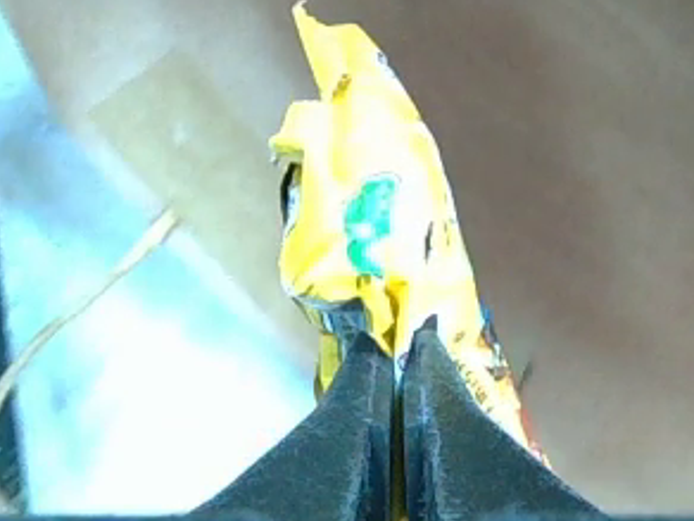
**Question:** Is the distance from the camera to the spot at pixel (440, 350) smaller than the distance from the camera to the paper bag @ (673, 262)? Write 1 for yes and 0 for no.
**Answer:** 1

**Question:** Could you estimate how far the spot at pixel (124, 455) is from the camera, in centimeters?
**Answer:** That's 31.2 centimeters.

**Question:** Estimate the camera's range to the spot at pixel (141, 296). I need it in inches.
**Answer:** Approximately 12.8 inches.

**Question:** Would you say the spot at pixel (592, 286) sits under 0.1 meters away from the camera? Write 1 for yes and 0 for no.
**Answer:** 0

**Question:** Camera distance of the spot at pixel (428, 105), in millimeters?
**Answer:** 360 millimeters, roughly.

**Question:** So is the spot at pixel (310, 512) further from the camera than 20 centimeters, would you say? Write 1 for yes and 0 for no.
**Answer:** 0

